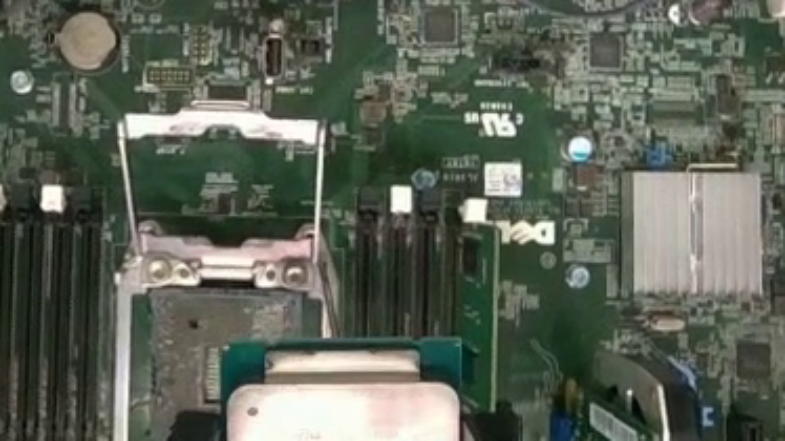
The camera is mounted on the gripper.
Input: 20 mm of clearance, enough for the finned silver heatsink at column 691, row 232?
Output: No
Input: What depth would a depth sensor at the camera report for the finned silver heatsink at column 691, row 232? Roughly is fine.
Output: 278 mm
